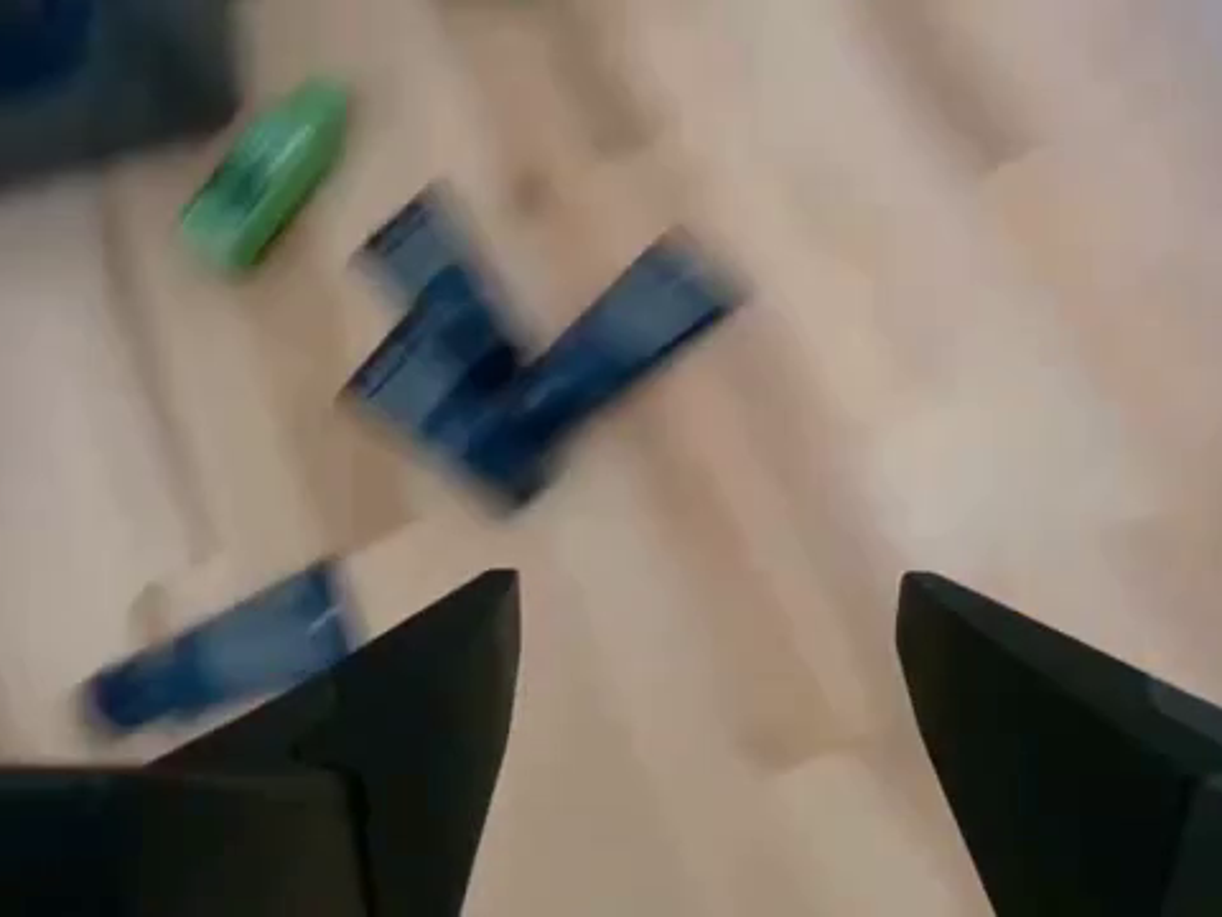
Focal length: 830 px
Edge to edge, how wide is the bright green mini bottle?
1. 8.2 cm 2. 4.0 cm
2
real length of the bright green mini bottle?
1. 17.0 cm 2. 10.0 cm
2
How far is the bright green mini bottle from me, looking through this camera?
1. 24.4 cm 2. 57.3 cm 3. 37.4 cm
3
